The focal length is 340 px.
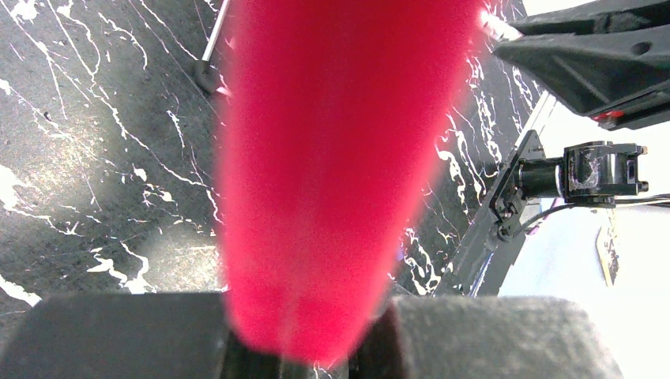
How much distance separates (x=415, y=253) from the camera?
0.392 metres

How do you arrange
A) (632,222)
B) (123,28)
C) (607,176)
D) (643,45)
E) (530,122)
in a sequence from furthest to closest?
(632,222) > (530,122) > (607,176) > (123,28) > (643,45)

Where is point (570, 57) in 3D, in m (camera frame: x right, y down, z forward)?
(0.151, -0.085, 0.211)

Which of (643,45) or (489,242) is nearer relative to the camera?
(643,45)

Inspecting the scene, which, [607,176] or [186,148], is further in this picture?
[607,176]

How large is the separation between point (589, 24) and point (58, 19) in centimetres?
32.2

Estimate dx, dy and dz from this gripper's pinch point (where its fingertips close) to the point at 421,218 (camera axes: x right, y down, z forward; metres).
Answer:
(0.111, 0.012, 0.251)

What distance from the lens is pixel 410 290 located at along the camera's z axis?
0.384m

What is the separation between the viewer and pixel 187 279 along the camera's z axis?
240 mm

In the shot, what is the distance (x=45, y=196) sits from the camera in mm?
194

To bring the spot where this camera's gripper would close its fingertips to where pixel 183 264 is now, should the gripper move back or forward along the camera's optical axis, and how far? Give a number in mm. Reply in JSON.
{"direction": "forward", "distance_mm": 90}

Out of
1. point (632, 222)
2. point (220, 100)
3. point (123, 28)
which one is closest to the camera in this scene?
point (123, 28)

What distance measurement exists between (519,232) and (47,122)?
587 millimetres

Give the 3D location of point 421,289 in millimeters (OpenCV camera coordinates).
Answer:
(108, 112, 396)

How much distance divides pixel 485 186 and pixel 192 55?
16.46 inches

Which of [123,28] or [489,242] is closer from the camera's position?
[123,28]

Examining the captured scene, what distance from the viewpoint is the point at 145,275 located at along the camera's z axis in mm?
225

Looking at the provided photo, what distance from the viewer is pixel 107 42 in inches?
8.48

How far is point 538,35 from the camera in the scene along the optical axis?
220 millimetres

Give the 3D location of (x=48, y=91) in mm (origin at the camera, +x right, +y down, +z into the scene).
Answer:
(-164, -59, 196)

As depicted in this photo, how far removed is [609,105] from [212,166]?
274mm

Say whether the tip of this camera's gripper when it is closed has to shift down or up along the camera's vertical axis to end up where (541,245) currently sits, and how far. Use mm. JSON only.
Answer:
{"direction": "down", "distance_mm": 76}

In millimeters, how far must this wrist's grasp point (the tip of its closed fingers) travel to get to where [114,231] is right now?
149

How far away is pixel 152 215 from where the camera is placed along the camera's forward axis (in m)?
0.228

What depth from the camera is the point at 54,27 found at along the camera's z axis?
0.654ft

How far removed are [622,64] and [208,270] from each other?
0.295 m

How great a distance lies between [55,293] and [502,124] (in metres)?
0.570
